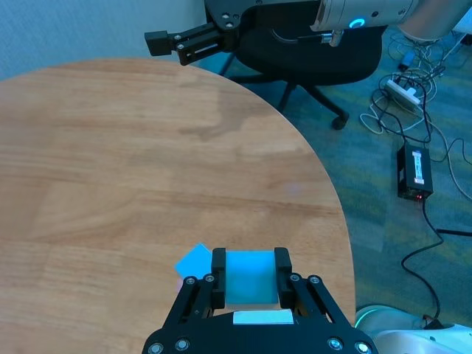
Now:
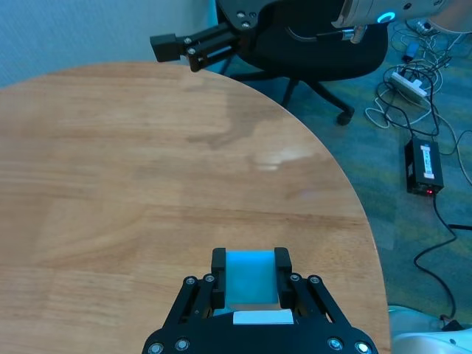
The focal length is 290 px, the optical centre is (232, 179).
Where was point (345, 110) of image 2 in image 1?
[340, 115]
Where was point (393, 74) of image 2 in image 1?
[388, 81]
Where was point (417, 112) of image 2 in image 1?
[411, 119]
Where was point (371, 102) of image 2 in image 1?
[366, 108]
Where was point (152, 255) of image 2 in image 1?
[141, 234]
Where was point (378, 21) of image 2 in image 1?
[350, 26]
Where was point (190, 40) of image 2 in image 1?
[180, 36]
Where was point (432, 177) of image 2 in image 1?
[422, 182]
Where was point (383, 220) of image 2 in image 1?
[373, 222]
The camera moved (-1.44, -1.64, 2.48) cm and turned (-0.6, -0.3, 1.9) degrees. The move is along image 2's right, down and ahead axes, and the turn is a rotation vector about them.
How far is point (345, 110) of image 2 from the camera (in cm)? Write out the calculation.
Same point in image 1: (340, 115)
Lens distortion: small
With the camera's turn undone = (340, 115) rotated by (0.6, 0.3, -1.9) degrees = (340, 108)
Disparity in x = 340 - 345 = -5 px, too small to triangulate
Depth by eye: about 127.0 cm
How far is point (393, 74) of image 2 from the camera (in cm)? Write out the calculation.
Same point in image 1: (388, 81)
Lens distortion: small
With the camera's turn undone = (388, 81) rotated by (0.6, 0.3, -1.9) degrees = (387, 72)
Disparity in x = 387 - 393 = -6 px, too small to triangulate
Depth by eye: about 138.9 cm
